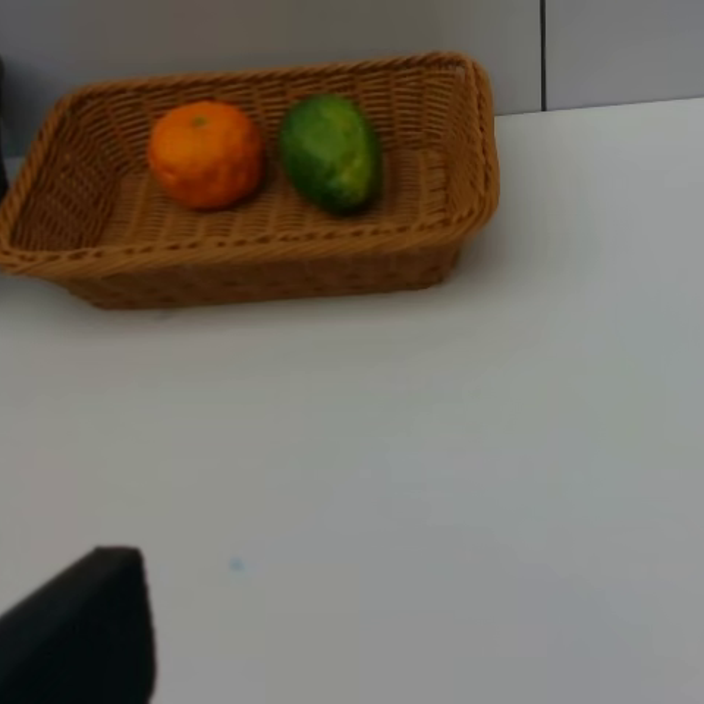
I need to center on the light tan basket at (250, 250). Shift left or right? left
